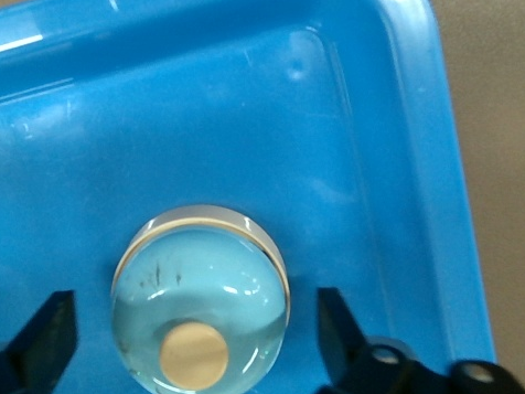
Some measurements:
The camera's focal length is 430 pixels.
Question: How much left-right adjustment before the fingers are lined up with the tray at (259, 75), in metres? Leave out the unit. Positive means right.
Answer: 0.023

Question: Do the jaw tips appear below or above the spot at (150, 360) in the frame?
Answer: above

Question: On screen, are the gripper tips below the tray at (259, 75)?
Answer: yes

